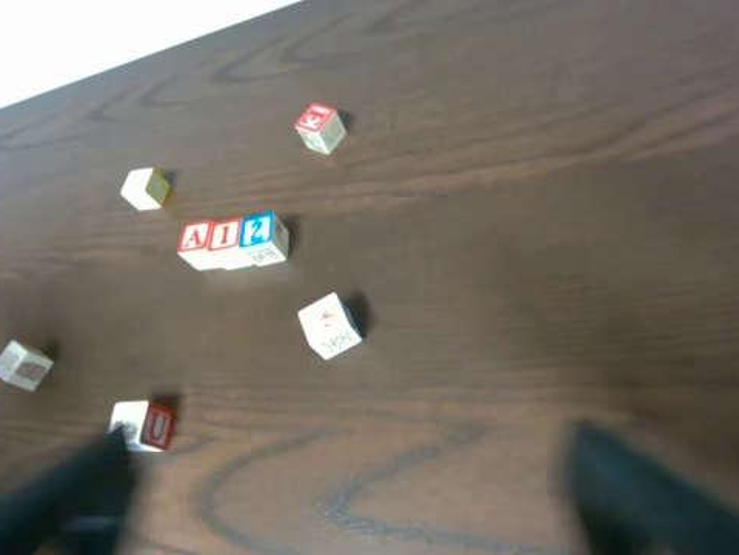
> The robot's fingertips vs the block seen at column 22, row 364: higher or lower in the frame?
lower
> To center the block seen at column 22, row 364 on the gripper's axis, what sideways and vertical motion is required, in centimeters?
left: 28.3 cm and down: 17.8 cm
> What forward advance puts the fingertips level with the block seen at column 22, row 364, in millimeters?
286 mm
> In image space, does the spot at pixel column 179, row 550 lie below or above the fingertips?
below
